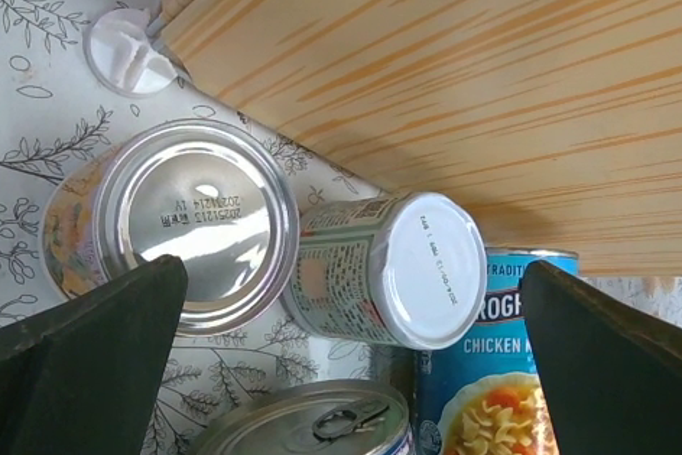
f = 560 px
(1) Tell me how much farther the gripper must advance to line up with the white cap at (429, 254). [centimetres] Format: JSON
Solution: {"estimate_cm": 4.9}
(2) Looking down from my wrist, is the white cap at (429, 254) off to my left? Format: JSON
Solution: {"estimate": false}
(3) I want to know how far the tall can at (487, 439) is from the camera. [centimetres] Format: JSON
Solution: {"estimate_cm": 25.0}
(4) State the distance between the gripper fingertips and the pull-tab lid at (301, 438). [centimetres] Format: JSON
Solution: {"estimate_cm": 10.0}
(5) What side-to-side motion aligns the claw with the tall can at (487, 439)? [centimetres] Format: JSON Count right as positive.
Solution: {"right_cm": 6.1}
